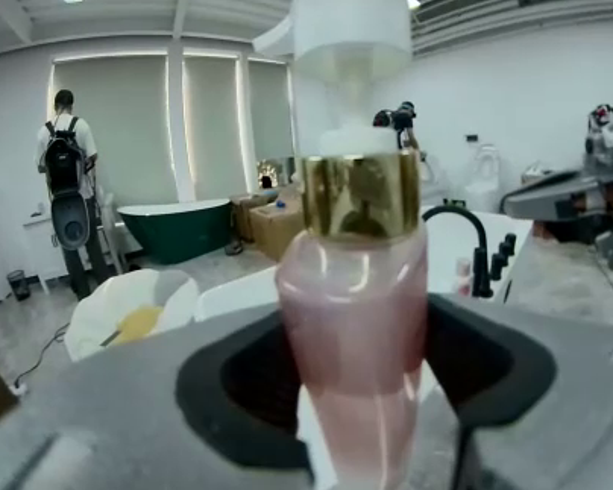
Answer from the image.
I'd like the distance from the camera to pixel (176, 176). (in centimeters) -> 271.3 cm
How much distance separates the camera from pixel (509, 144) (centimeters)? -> 194.0 cm
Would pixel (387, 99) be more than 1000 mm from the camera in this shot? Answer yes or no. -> Yes
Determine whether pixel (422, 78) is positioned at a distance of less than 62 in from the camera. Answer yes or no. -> No
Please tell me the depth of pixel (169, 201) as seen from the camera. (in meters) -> 2.797 m
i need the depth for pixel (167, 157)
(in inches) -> 103.0 in
